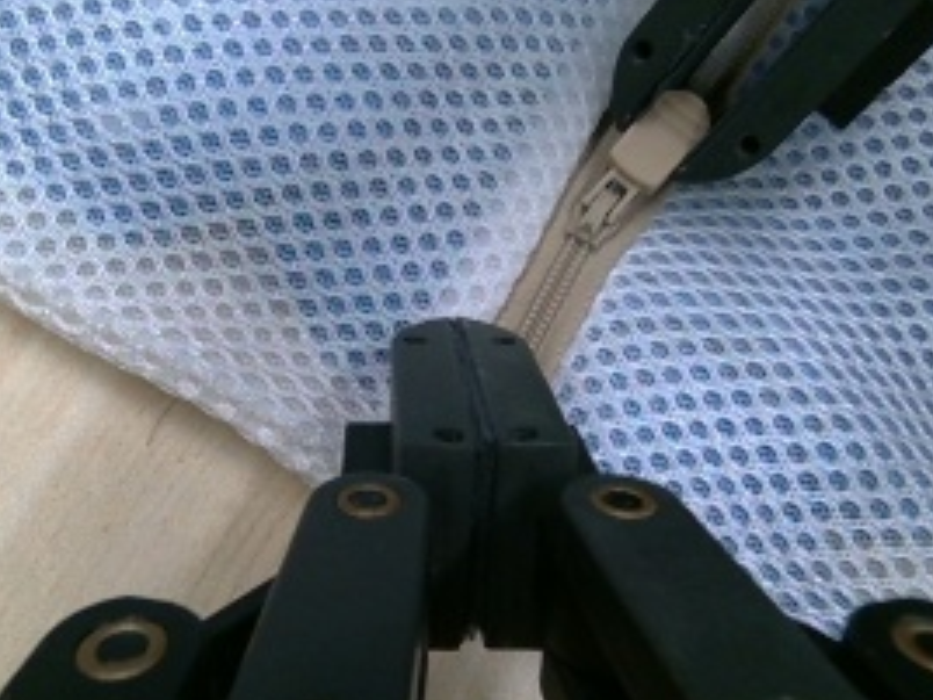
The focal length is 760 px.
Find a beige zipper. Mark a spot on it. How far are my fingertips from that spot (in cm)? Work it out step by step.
Where the fingertips would meet: pixel (468, 400), depth: about 11.2 cm
Beige zipper: pixel (607, 203), depth: about 12.3 cm
Forward = object depth - fingertip depth = 12.3 - 11.2 = 1.1 cm
Right of the fingertips: about 2.4 cm
Down from the fingertips: about -3.2 cm
Straight-line distance = sqrt(forward^2 + right^2 + down^2) = sqrt(1.1^2 + 2.4^2 + (-3.2)^2) = 4.1 cm
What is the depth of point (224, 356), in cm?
10.8
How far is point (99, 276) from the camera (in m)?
0.11
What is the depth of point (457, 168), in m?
0.12
